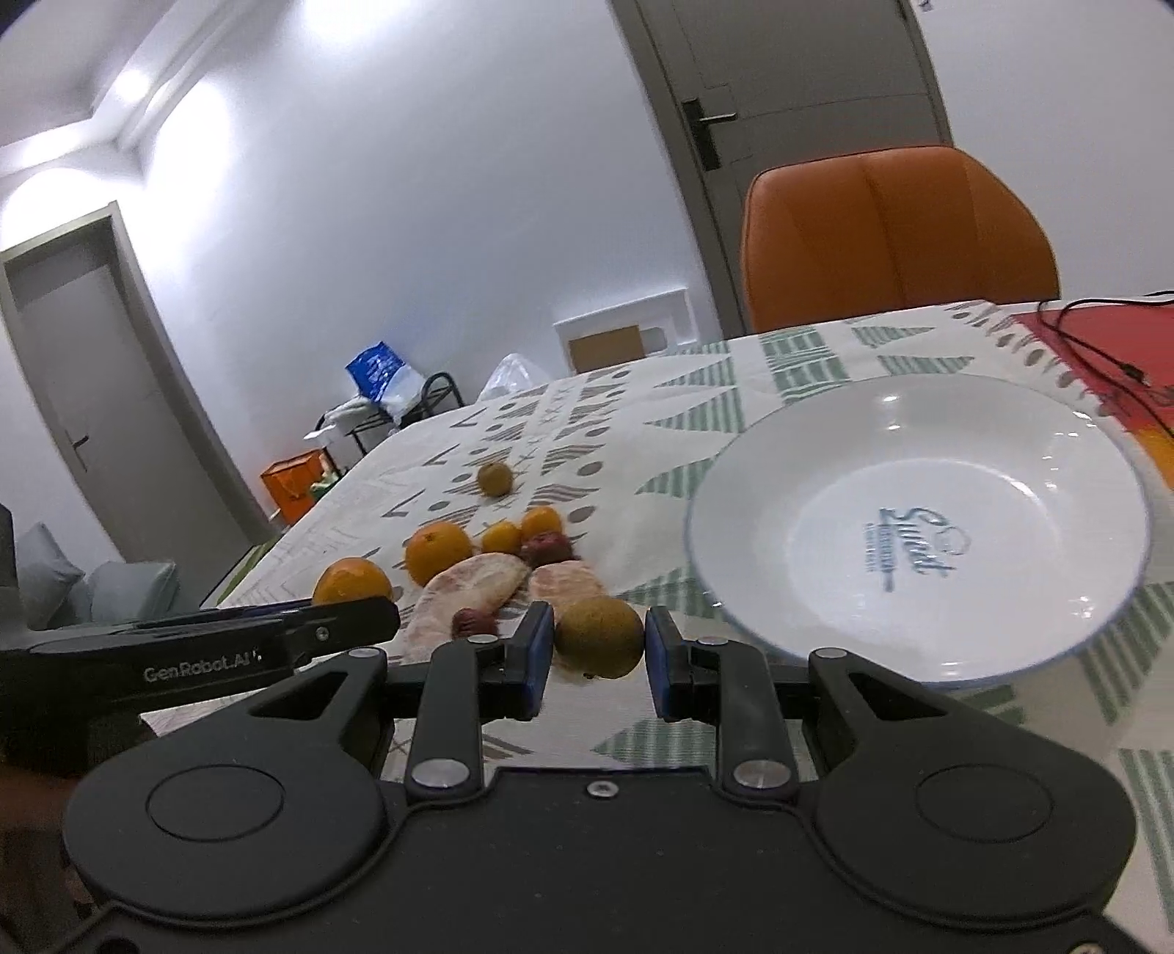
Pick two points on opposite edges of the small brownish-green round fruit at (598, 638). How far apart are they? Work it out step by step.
Real size ≈ 1.9 cm
Edge pixels: (593, 675), (606, 596)
Size in pixels = √((606 − 593)² + (675 − 596)²) = 80 px
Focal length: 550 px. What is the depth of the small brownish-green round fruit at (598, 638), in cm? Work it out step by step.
Distance = focal length × real size ÷ size in pixels = 550 × 1.9 ÷ 80 = 13.1 cm
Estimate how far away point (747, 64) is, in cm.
119.7
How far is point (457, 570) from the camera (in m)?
0.295
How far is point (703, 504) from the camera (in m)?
0.242
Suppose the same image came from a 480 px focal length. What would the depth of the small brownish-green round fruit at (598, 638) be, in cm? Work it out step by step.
Distance = focal length × real size ÷ size in pixels = 480 × 1.9 ÷ 80 = 11.4 cm
